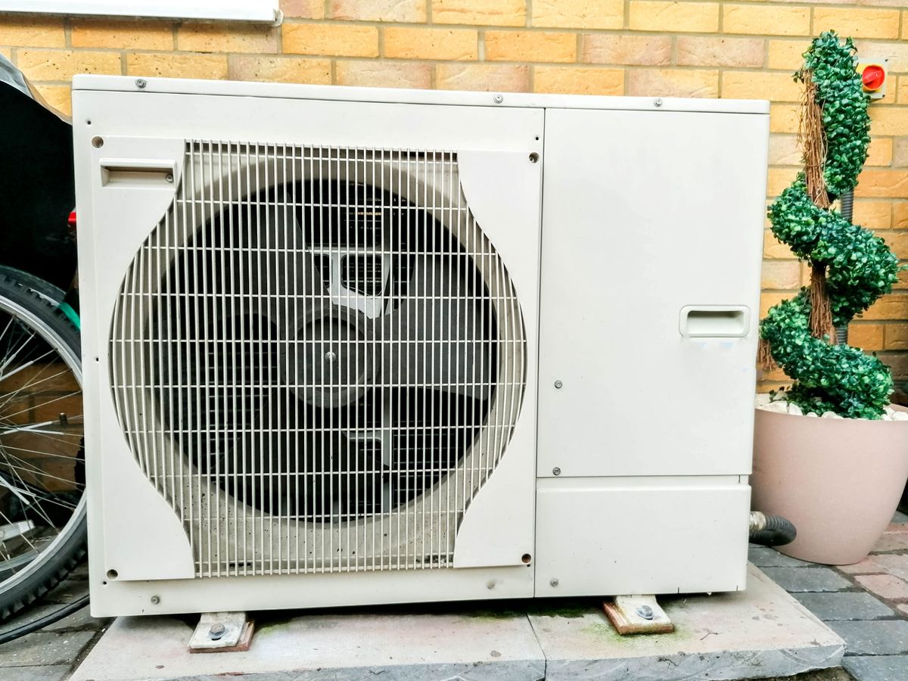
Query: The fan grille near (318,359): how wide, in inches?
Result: About 23.0 inches
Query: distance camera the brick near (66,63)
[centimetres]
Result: About 158.2 centimetres
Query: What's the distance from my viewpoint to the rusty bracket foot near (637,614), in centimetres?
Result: About 113.7 centimetres
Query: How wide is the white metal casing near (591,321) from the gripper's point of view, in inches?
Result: About 38.0 inches
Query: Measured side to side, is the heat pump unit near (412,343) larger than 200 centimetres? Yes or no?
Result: No
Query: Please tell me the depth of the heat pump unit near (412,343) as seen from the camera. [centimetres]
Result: About 107.7 centimetres
